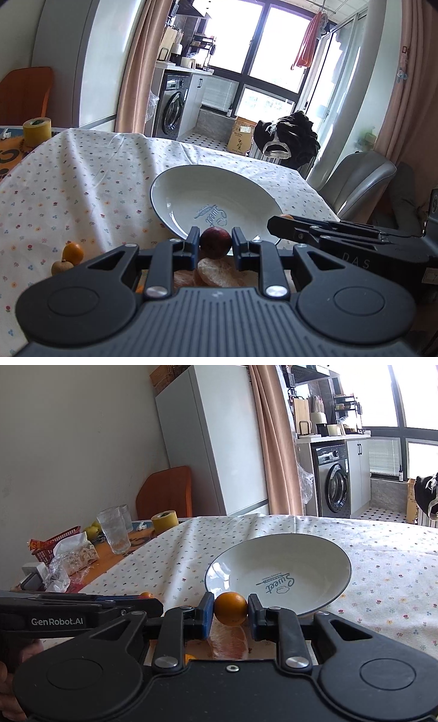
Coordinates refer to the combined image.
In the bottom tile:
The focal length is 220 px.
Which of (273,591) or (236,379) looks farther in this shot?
(236,379)

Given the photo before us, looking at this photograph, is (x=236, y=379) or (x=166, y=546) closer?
(x=166, y=546)

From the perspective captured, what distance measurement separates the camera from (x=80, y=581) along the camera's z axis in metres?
0.479

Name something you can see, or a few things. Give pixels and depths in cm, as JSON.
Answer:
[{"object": "worktop", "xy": [405, 586], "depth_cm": 23.0}, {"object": "plate", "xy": [342, 580], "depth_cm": 24.7}]

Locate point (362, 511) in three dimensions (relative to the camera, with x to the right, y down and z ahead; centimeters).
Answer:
(163.0, -36.4, 216.0)

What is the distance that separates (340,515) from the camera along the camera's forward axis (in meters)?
1.836

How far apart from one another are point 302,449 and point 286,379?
1.947 feet

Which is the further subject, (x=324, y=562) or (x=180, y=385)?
(x=180, y=385)

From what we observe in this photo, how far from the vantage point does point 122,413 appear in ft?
3.909

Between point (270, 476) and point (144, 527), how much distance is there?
824 millimetres

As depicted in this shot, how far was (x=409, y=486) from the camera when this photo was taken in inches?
62.81

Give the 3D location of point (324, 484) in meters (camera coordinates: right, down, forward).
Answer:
(0.849, -0.478, 1.609)

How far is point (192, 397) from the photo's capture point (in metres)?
0.974

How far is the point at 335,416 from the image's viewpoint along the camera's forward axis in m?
2.182

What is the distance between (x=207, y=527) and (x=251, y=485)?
713 mm

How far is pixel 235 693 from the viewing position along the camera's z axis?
0.045 metres

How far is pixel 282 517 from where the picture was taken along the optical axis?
0.566m

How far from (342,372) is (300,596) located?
2.872m
